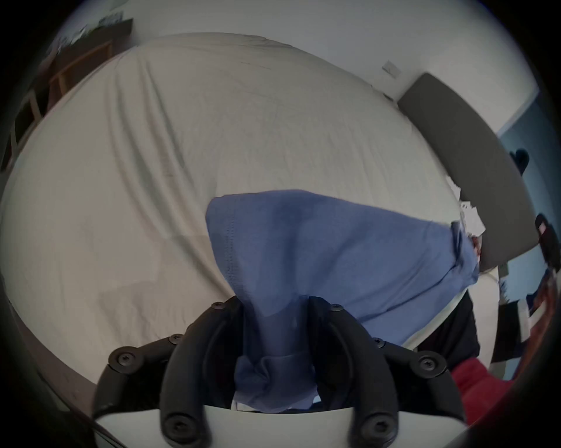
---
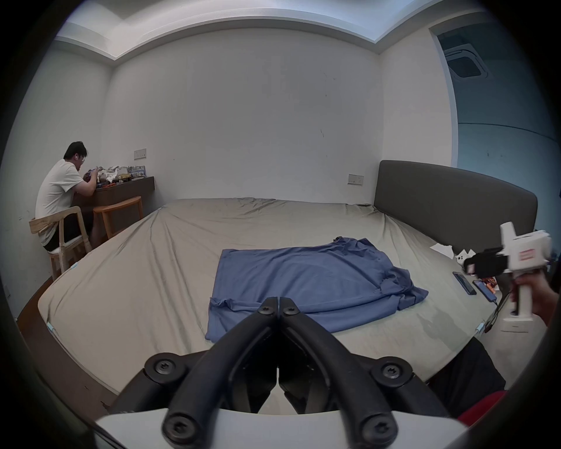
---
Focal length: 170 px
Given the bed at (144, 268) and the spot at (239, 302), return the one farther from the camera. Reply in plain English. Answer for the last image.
Of the bed at (144, 268) and the spot at (239, 302), the more distant from the viewpoint is the bed at (144, 268).

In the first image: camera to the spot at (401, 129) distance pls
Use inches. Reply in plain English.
The distance between the lens and the spot at (401, 129) is 19.9 inches.

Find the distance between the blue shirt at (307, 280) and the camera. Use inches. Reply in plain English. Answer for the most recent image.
Relative to the camera, the blue shirt at (307, 280) sits at a depth of 19.1 inches.

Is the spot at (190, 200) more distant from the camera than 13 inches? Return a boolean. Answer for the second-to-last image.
false

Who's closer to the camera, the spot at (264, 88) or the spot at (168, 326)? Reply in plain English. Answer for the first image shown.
Weighing the spot at (264, 88) against the spot at (168, 326) for camera distance, the nearer is the spot at (168, 326).

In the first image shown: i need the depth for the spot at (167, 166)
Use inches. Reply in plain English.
The z-distance from the camera to the spot at (167, 166) is 5.2 inches.

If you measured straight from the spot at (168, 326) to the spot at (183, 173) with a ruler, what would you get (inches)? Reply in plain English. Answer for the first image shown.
The direct distance between the spot at (168, 326) and the spot at (183, 173) works out to 5.2 inches.

